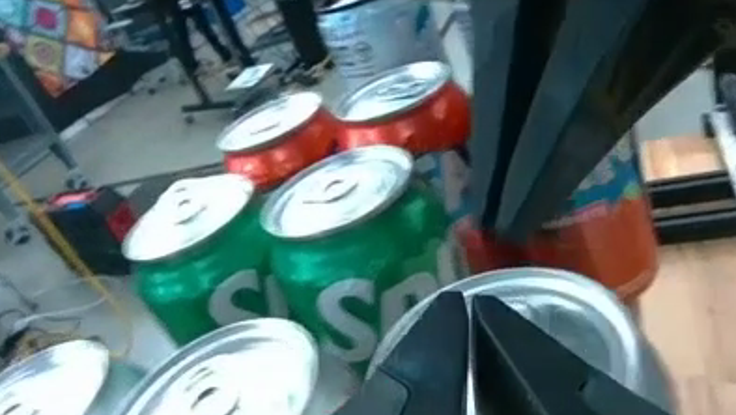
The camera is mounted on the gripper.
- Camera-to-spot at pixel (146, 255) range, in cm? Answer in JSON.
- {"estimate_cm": 22.2}
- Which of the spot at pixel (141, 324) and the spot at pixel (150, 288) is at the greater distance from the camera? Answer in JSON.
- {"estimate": "spot at pixel (141, 324)"}
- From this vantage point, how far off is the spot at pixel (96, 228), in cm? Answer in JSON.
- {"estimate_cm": 266.7}
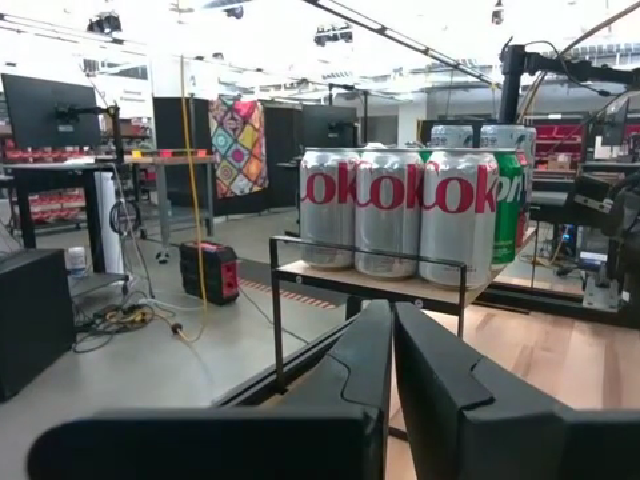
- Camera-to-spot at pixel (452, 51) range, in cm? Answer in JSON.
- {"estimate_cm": 462.7}
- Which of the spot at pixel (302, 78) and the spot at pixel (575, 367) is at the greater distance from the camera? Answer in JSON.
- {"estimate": "spot at pixel (302, 78)"}
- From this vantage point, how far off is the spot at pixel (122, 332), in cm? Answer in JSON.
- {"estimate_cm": 267.5}
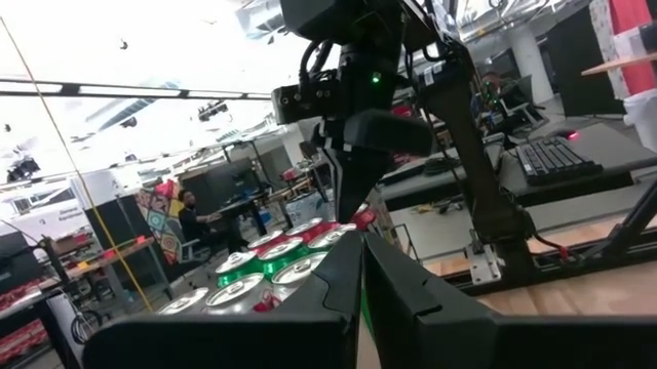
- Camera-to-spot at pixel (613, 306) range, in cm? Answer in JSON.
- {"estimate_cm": 46.1}
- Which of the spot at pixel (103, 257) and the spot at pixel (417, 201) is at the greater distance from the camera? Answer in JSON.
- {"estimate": "spot at pixel (103, 257)"}
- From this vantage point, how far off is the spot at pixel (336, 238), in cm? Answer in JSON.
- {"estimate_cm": 32.8}
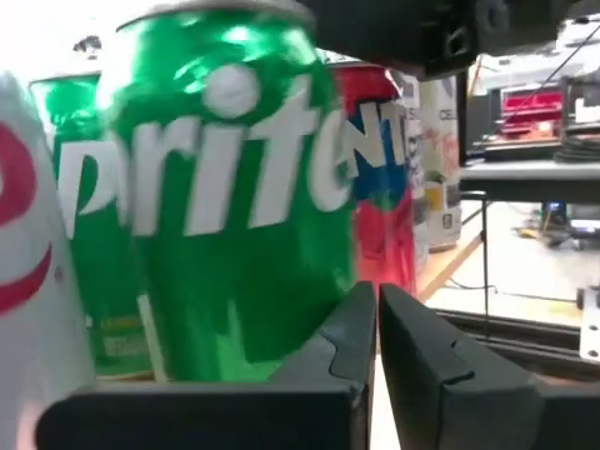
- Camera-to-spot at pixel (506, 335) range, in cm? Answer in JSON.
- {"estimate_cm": 41.5}
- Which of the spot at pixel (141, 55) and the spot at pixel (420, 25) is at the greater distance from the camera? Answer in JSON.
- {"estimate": "spot at pixel (420, 25)"}
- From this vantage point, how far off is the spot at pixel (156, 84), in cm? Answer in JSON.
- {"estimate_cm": 9.7}
